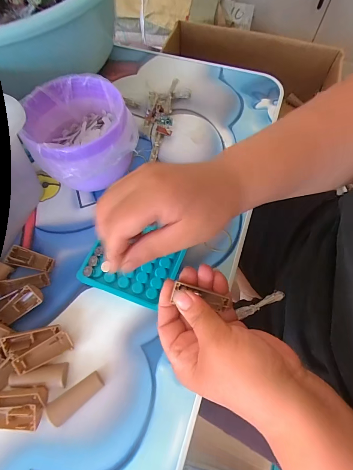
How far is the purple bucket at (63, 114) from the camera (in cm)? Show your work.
Opposite edges: (19, 135), (139, 135)
True size ≈ 13.6 cm
Size in the image = 139 - 19 = 120 px
Focal length ≈ 270 px
Depth = focal length · true size / size in the image = 270 · 13.6 / 120 = 30.6 cm
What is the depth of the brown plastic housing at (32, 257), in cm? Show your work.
Opposite edges: (8, 253), (51, 269)
True size ≈ 5.1 cm
Size in the image = √((51 - 8)² + (269 - 253)²) = 46 px
Depth = focal length · true size / size in the image = 270 · 5.1 / 46 = 29.9 cm
